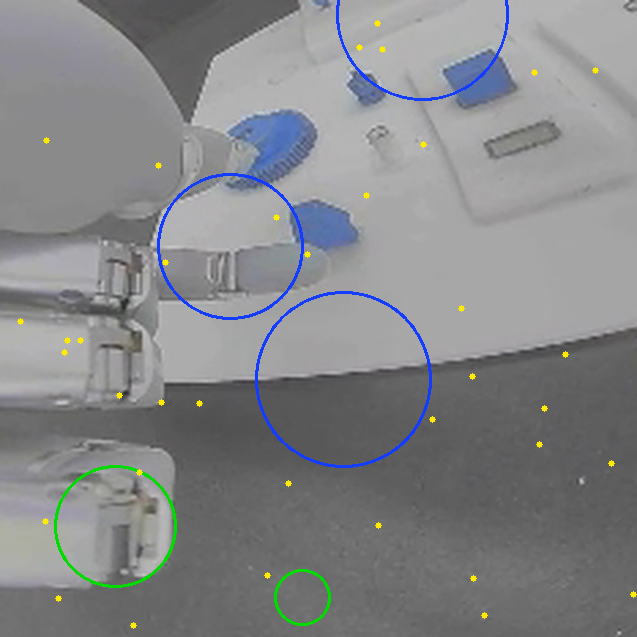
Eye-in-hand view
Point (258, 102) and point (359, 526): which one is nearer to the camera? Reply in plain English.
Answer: Out of point (258, 102) and point (359, 526), closest to the camera is point (359, 526).
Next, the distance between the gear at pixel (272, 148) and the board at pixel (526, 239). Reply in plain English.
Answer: Measured point to point, the gear at pixel (272, 148) and the board at pixel (526, 239) are 0.125 m apart.
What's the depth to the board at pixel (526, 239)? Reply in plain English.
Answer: The distance between the lens and the board at pixel (526, 239) is 0.129 m.
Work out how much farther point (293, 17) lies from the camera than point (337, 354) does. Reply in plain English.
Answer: Along the optical axis, point (293, 17) is offset behind point (337, 354) by 0.157 m.
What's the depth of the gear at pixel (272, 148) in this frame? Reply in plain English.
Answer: Looking through the camera, the gear at pixel (272, 148) is about 0.196 m away.
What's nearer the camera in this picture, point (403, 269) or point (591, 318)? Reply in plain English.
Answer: Checking point (403, 269) against point (591, 318), the one with less depth is point (591, 318).
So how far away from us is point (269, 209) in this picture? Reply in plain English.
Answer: The distance between the lens and point (269, 209) is 0.196 m.
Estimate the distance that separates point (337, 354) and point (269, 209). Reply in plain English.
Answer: The segment joining point (337, 354) and point (269, 209) has a length of 0.092 m.
